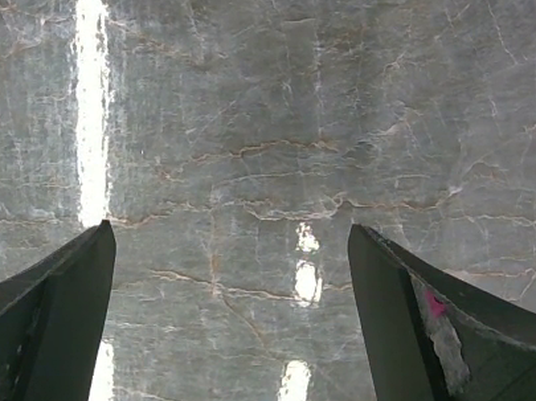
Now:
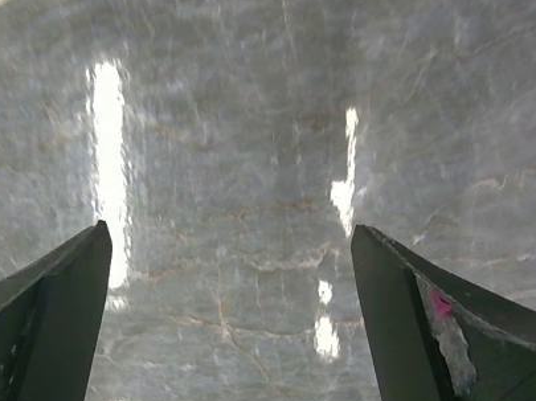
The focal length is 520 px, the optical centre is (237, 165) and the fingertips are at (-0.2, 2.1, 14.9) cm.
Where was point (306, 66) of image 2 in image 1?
out of view
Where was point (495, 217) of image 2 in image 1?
out of view
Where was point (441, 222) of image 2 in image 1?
[484, 171]
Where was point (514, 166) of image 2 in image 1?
out of view
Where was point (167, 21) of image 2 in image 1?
out of view
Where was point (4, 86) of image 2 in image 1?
out of view
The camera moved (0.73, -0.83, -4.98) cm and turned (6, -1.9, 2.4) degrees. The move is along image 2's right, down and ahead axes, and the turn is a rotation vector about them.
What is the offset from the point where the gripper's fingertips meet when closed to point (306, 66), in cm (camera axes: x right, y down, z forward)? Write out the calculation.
Same point in image 1: out of view, so can't triangulate
Estimated depth ≈ 24.6 cm
Right of the camera = (x − centre x) × depth / focal length = (306 − 237) × 24.6 / 520 = 3.3 cm
Down from the camera = (y − centre y) × depth / focal length = (66 − 165) × 24.6 / 520 = -4.7 cm
From the fingertips = (right, down, depth) − fingertips = (3.3, -4.7, 24.6) − (-0.2, 2.1, 14.9) = (3.5, -6.8, 9.7) cm
Between the fingers? no
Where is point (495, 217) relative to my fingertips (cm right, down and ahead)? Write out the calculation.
Same point in image 1: out of view, so can't triangulate
Estimated depth ≈ 25.4 cm
Right of the camera ≈ 12.8 cm
Down from the camera ≈ 2.6 cm
From the fingertips = (right, down, depth) − fingertips = (12.8, 2.6, 25.4) − (-0.2, 2.1, 14.9) = (13.0, 0.5, 10.5) cm
Between the fingers? no
